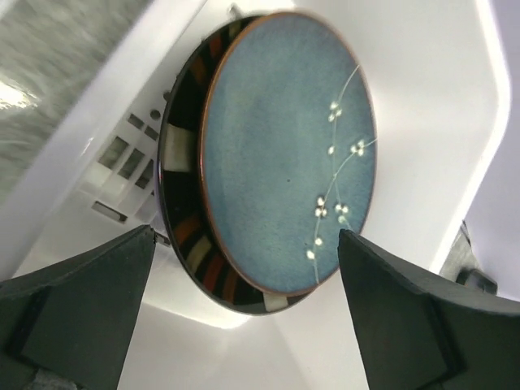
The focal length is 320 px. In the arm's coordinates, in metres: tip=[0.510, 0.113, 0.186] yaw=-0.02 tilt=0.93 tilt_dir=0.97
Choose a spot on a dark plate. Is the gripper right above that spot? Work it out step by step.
Dark plate: pixel (203, 260)
Where the gripper would land: (194, 214)
Error right in the picture ≈ 0.006 m
Error up in the picture ≈ -0.031 m
Picture right, in the arm's axes = (cos(yaw), sin(yaw)) = (cos(-0.02), sin(-0.02)) = (1.000, -0.020)
Picture up, in the arm's axes = (-sin(yaw), cos(yaw)) = (0.020, 1.000)
Move = error right * picture right + error up * picture up = 0.006 * (1.000, -0.020) + (-0.031) * (0.020, 1.000) = (0.005, -0.031) m
Target = tip + move = (0.510, 0.113) + (0.005, -0.031) = (0.515, 0.082) m
Distance to move = sqrt(0.005^2 + (-0.031)^2) = 0.031 m
Lined up (within 0.02 m)? 0.031 >= 0.02, so no
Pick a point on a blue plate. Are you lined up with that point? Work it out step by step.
Blue plate: pixel (288, 145)
Where the gripper would land: (194, 214)
Error right in the picture ≈ 0.088 m
Error up in the picture ≈ 0.043 m
Picture right, in the arm's axes = (cos(yaw), sin(yaw)) = (cos(-0.02), sin(-0.02)) = (1.000, -0.020)
Picture up, in the arm's axes = (-sin(yaw), cos(yaw)) = (0.020, 1.000)
Move = error right * picture right + error up * picture up = 0.088 * (1.000, -0.020) + 0.043 * (0.020, 1.000) = (0.089, 0.041) m
Target = tip + move = (0.510, 0.113) + (0.089, 0.041) = (0.599, 0.154) m
Distance to move = sqrt(0.089^2 + 0.041^2) = 0.098 m
Lined up (within 0.02 m)? 0.098 >= 0.02, so no
